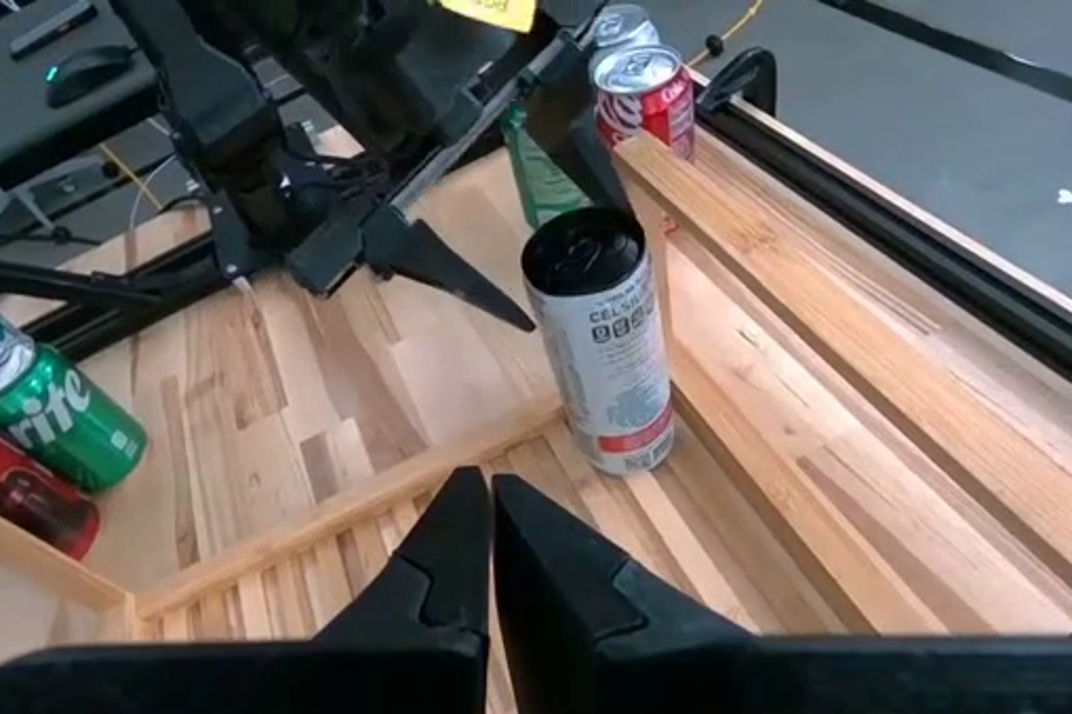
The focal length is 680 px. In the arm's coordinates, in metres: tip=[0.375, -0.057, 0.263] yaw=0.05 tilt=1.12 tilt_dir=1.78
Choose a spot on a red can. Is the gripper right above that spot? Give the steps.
Red can: pixel (643, 83)
Spot straight below the gripper: below the image
Offset right in the image ~ 0.081 m
Offset up in the image ~ 0.363 m
Image right, in the arm's axes = (cos(yaw), sin(yaw)) = (cos(0.05), sin(0.05)) = (0.999, 0.050)
Image up, in the arm's axes = (-sin(yaw), cos(yaw)) = (-0.050, 0.999)
Move = offset right * image right + offset up * image up = 0.081 * (0.999, 0.050) + 0.363 * (-0.050, 0.999) = (0.063, 0.367) m
Target = tip + move = (0.375, -0.057) + (0.063, 0.367) = (0.438, 0.310) m
Distance to move = sqrt(0.063**2 + 0.367**2) = 0.372 m
Lined up (within 0.02 m)? 0.372 >= 0.02, so no
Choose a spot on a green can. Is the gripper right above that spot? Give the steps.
Green can: pixel (30, 392)
Spot straight below the gripper: below the image
Offset right in the image ~ -0.343 m
Offset up in the image ~ 0.232 m
Image right, in the arm's axes = (cos(yaw), sin(yaw)) = (cos(0.05), sin(0.05)) = (0.999, 0.050)
Image up, in the arm's axes = (-sin(yaw), cos(yaw)) = (-0.050, 0.999)
Move = offset right * image right + offset up * image up = -0.343 * (0.999, 0.050) + 0.232 * (-0.050, 0.999) = (-0.354, 0.215) m
Target = tip + move = (0.375, -0.057) + (-0.354, 0.215) = (0.021, 0.158) m
Distance to move = sqrt((-0.354)**2 + 0.215**2) = 0.414 m
Lined up (within 0.02 m)? 0.414 >= 0.02, so no
